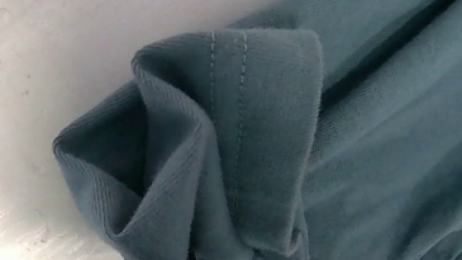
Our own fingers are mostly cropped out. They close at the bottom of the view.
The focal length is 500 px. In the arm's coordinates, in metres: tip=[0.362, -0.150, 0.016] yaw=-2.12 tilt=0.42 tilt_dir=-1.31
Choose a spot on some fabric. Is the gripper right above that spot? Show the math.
Fabric: at (365, 156)
Where the gripper would land: (165, 244)
Gap right in the image ~ 0.060 m
Gap up in the image ~ 0.024 m
Image right, in the arm's axes = (cos(yaw), sin(yaw)) = (cos(-2.12), sin(-2.12)) = (-0.522, -0.853)
Image up, in the arm's axes = (-sin(yaw), cos(yaw)) = (0.853, -0.522)
Move = gap right * image right + gap up * image up = 0.060 * (-0.522, -0.853) + 0.024 * (0.853, -0.522) = (-0.011, -0.064) m
Target = tip + move = (0.362, -0.150) + (-0.011, -0.064) = (0.351, -0.214) m
Length of the move = sqrt((-0.011)**2 + (-0.064)**2) = 0.065 m
Lined up (within 0.02 m)? 0.065 >= 0.02, so no
